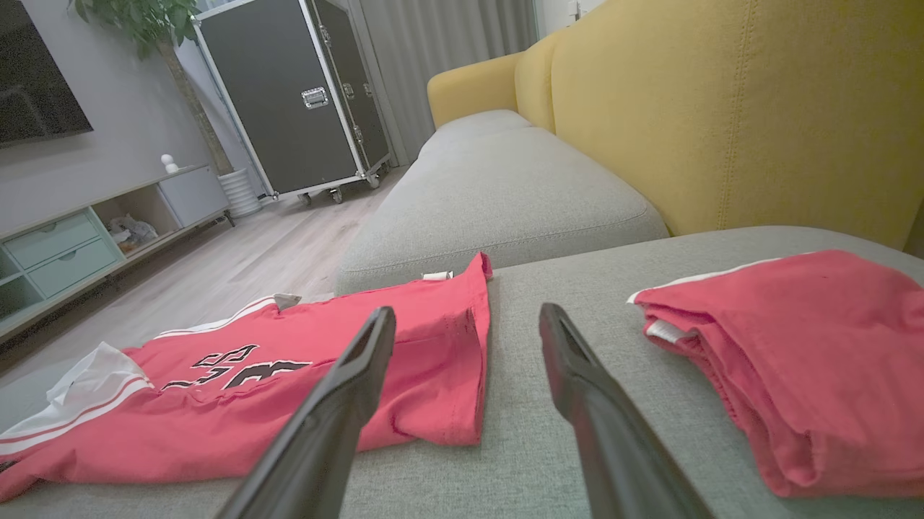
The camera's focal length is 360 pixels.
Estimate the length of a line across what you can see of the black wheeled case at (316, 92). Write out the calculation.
Real size ≈ 104.1 cm
Edge pixels: (235, 119), (366, 77)
Size in pixels = √((366 − 235)² + (119 − 77)²) = 138 px
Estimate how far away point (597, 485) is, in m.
0.067
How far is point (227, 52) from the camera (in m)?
2.144
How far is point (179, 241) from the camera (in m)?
2.774
